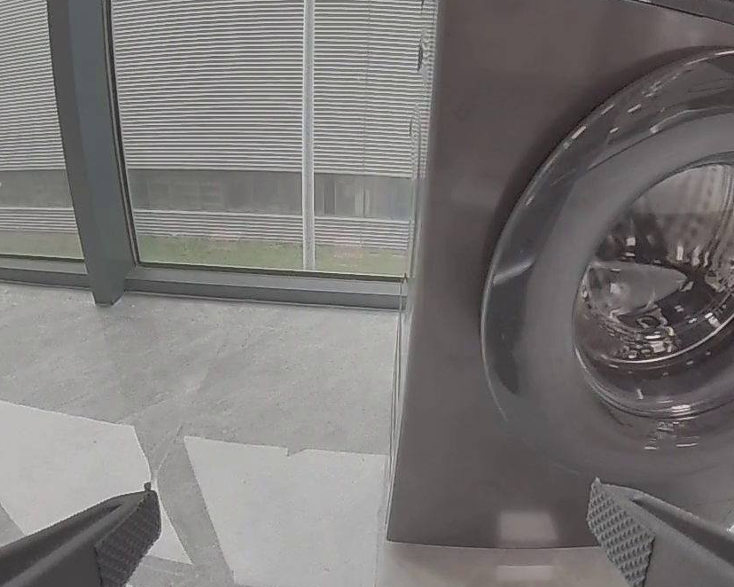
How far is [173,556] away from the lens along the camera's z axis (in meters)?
0.609

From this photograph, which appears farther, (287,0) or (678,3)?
(287,0)

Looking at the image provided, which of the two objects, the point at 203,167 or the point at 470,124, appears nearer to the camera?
the point at 470,124

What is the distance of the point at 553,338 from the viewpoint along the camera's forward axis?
0.409 m

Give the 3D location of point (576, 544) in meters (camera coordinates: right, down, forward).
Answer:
(0.319, 0.388, 0.625)

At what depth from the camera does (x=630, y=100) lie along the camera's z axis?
11.82 inches

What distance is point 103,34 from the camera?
37.66 inches

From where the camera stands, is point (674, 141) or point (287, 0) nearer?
point (674, 141)

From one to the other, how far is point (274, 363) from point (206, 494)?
1.192 ft

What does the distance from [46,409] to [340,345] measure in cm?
66.9

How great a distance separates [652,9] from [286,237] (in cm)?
105.0

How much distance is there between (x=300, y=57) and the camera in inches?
39.26

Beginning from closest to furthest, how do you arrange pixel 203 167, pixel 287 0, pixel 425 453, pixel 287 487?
pixel 425 453 < pixel 287 487 < pixel 287 0 < pixel 203 167

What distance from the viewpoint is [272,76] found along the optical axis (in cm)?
102.2

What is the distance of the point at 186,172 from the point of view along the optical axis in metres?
1.156

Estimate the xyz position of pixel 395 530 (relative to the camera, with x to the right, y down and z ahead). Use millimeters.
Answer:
(41, 339, 621)

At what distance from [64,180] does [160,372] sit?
0.663 meters

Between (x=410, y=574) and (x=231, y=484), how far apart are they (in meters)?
0.325

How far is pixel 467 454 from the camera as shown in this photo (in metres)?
0.527

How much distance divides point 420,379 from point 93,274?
105.9 centimetres

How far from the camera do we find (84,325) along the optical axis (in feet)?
3.605

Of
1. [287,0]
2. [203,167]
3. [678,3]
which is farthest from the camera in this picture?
[203,167]

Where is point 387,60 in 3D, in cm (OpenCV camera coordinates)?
(4.9, -53.7, 99.0)
